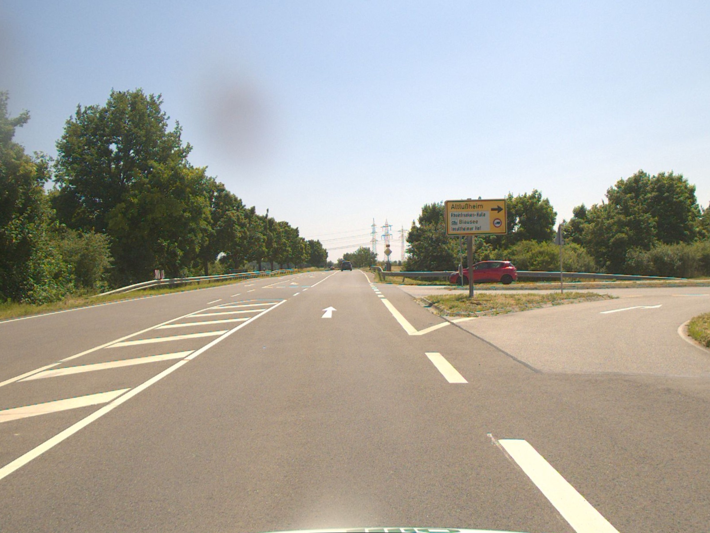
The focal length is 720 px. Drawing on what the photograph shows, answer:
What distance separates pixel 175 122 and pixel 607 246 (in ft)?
140

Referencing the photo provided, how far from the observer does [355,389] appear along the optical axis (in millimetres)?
8766

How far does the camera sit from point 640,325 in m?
17.3

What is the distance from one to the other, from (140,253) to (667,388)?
41.4 metres

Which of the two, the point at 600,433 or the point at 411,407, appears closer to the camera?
the point at 600,433

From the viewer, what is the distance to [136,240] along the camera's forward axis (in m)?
51.6

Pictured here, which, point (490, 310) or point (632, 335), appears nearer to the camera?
point (632, 335)

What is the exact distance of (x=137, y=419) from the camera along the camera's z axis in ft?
23.1

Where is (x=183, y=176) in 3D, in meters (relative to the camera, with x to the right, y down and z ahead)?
(-10.62, -5.33, 44.59)

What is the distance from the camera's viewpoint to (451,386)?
899cm

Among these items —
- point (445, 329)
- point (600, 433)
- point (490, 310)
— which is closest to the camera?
point (600, 433)

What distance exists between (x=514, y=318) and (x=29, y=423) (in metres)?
14.6

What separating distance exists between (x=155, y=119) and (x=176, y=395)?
4188 cm

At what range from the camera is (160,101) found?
48.2 m

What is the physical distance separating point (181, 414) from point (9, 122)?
2572 cm

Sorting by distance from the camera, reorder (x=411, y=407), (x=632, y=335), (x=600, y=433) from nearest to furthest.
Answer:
(x=600, y=433) < (x=411, y=407) < (x=632, y=335)

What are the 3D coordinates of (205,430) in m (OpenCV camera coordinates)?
(-1.36, 1.42, 6.55)

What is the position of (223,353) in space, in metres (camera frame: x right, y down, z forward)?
(-2.21, 1.40, 12.11)

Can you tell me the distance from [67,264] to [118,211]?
9064 mm

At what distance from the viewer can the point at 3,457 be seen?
5.66m

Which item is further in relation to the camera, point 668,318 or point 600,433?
point 668,318

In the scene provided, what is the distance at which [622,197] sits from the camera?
3031 inches

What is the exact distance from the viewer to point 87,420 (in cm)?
694
